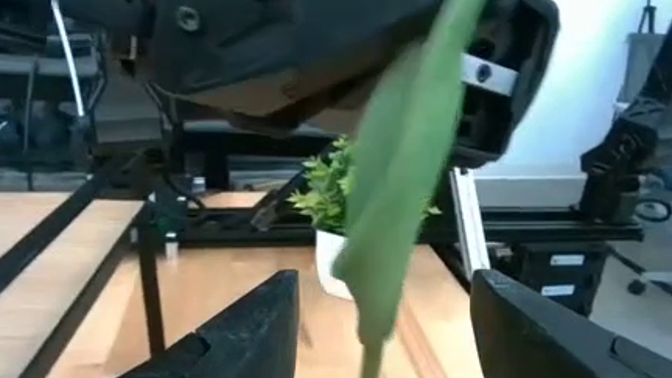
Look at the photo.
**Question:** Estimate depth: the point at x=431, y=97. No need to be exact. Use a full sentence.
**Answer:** The estimated depth of the point at x=431, y=97 from the camera is 8 cm.

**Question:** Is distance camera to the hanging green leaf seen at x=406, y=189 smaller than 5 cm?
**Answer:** No

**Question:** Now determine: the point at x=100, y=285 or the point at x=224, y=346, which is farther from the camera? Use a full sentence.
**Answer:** In terms of distance to the camera, between the point at x=100, y=285 and the point at x=224, y=346 the larger belongs to the point at x=100, y=285.

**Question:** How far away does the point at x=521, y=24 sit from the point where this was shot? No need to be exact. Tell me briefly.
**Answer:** The depth of the point at x=521, y=24 is 18 cm.

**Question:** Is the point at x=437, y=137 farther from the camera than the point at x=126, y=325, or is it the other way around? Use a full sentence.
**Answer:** Comparing how far the point at x=437, y=137 and the point at x=126, y=325 are from the camera, the farther is the point at x=126, y=325.

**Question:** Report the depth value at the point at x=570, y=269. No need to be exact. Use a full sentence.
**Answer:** The estimated depth of the point at x=570, y=269 from the camera is 64 cm.

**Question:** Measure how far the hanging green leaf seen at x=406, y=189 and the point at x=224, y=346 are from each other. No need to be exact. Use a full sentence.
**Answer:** The vector from the hanging green leaf seen at x=406, y=189 to the point at x=224, y=346 has a length of 4 cm.

